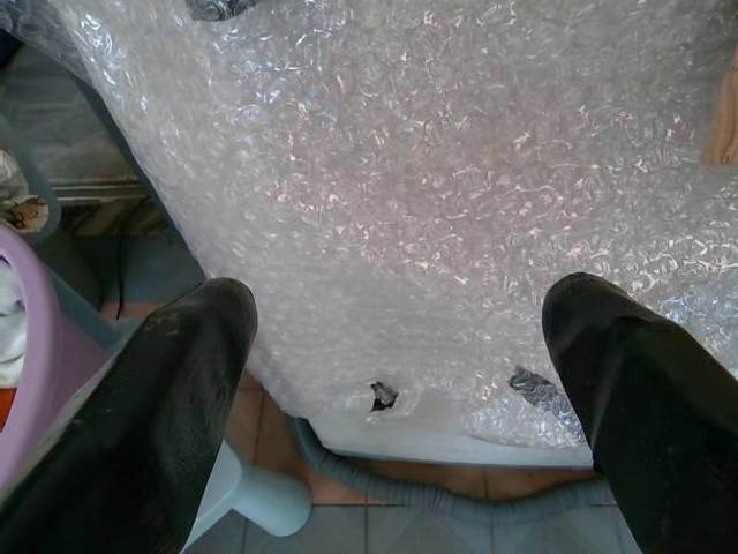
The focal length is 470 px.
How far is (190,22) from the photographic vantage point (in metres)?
0.144

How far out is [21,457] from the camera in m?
0.227

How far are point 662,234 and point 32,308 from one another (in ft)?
1.082

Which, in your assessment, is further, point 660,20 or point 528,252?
point 528,252

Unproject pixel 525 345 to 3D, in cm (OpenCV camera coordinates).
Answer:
(7.6, 3.5, 23.7)

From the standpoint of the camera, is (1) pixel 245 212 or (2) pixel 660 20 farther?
(1) pixel 245 212

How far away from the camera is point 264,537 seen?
2.387 feet

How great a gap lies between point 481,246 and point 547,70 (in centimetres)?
7.4

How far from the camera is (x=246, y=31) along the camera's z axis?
0.472ft

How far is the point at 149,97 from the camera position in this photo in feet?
0.560

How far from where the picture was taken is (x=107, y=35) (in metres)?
0.158

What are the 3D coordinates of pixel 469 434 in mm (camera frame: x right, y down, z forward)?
(58, 97, 288)

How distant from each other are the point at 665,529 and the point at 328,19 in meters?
0.145

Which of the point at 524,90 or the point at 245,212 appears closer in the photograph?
the point at 524,90

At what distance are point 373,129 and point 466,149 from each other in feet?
0.111

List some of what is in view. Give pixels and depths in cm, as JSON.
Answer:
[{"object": "bubble wrap", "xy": [438, 173], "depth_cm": 17.4}]

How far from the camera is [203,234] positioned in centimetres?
21.8

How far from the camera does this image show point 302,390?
0.991ft
